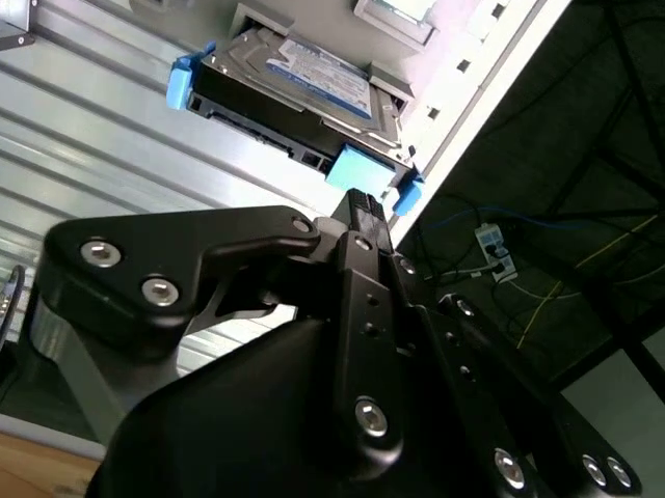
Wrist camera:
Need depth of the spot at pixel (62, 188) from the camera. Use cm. 37.8
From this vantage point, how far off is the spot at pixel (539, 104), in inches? 43.2
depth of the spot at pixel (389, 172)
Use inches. 7.2
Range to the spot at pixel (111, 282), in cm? 6.8
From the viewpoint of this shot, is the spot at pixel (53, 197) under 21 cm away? no
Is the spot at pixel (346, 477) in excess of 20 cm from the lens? no
